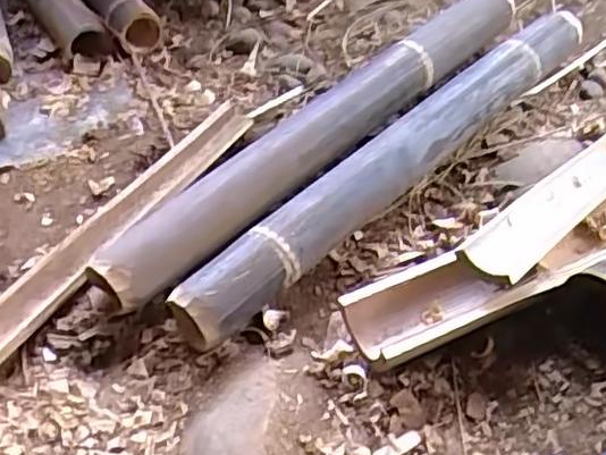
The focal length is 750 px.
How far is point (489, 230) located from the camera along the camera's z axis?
0.606 meters

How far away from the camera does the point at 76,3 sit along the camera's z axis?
0.908 m

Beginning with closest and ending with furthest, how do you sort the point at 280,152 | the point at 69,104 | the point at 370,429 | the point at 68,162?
1. the point at 370,429
2. the point at 280,152
3. the point at 68,162
4. the point at 69,104

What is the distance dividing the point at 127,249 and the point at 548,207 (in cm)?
36.0

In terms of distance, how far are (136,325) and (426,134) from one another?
0.328 metres

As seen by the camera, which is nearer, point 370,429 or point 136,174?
point 370,429

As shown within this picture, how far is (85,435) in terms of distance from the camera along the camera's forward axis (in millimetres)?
560

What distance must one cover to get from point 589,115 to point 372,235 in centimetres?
30.0

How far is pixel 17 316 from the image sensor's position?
622mm

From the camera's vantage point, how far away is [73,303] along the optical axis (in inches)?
25.16

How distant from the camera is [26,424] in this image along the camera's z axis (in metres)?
0.570

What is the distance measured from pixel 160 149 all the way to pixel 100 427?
1.043 ft

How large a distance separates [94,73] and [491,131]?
479mm

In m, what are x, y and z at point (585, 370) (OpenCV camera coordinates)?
(0.216, 0.109, 0.577)

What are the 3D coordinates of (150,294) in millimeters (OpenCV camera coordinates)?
(-127, 56, 620)

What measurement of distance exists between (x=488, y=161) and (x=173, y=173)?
1.058 ft

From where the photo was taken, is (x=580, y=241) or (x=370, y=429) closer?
(x=370, y=429)

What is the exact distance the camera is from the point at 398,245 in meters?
0.690

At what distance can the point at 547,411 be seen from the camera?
55.9cm

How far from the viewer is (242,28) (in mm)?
971

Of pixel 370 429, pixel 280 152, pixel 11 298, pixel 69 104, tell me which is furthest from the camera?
pixel 69 104

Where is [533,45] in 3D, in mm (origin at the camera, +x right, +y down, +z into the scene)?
(256, -201, 831)
